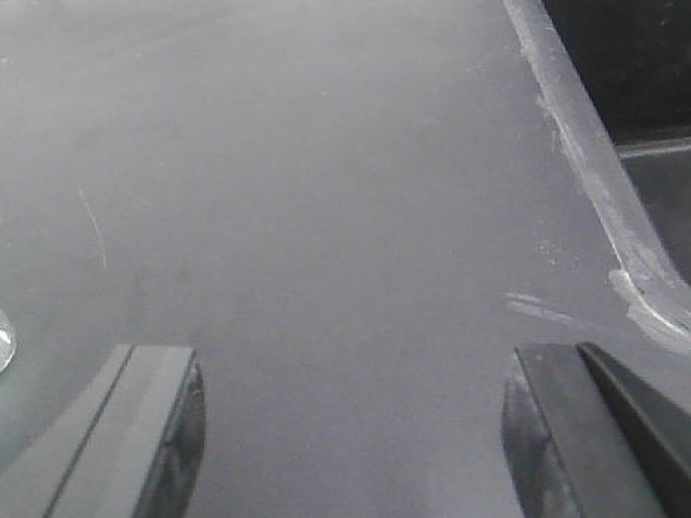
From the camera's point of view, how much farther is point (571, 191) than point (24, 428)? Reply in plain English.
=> By about 5.2 cm.
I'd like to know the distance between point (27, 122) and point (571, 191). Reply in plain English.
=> Estimated: 34.2 cm.
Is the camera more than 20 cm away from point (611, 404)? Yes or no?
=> No
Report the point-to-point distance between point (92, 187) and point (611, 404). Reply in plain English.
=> roughly 38.0 cm
